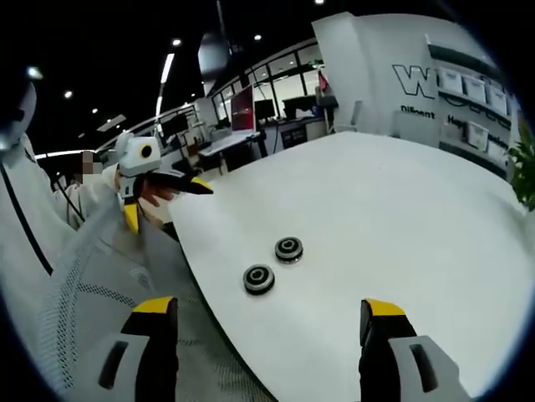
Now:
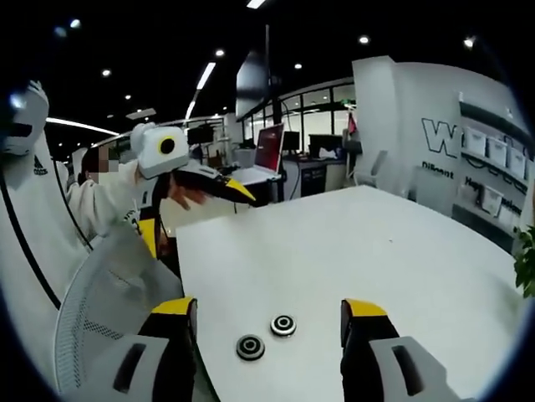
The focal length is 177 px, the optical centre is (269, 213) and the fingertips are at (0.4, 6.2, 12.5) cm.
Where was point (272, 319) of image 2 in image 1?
[276, 244]
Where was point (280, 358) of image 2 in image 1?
[292, 284]
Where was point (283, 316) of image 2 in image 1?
[287, 239]
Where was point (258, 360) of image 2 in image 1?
[269, 291]
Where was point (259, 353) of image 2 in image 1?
[268, 281]
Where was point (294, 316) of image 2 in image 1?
[298, 239]
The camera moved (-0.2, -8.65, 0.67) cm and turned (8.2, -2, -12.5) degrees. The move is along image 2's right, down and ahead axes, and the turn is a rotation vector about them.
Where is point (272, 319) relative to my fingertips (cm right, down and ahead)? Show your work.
In image 1: (276, 244)
Lens distortion: too large to triangulate
Depth ≈ 25.6 cm
Right of the camera ≈ 0.5 cm
Down from the camera ≈ 17.4 cm
Offset = (right, down, depth) − fingertips = (0.5, 17.4, 25.6) − (0.4, 6.2, 12.5) = (0.1, 11.2, 13.1) cm
Between the fingers? no
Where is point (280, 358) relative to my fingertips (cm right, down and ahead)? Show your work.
In image 1: (292, 284)
Lens distortion: too large to triangulate
Depth ≈ 20.4 cm
Right of the camera ≈ 1.6 cm
Down from the camera ≈ 22.0 cm
Offset = (right, down, depth) − fingertips = (1.6, 22.0, 20.4) − (0.4, 6.2, 12.5) = (1.2, 15.8, 7.9) cm
Between the fingers? no
